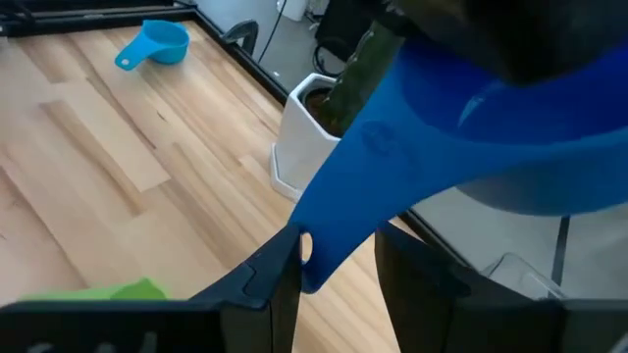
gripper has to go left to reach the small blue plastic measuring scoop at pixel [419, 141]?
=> Nope
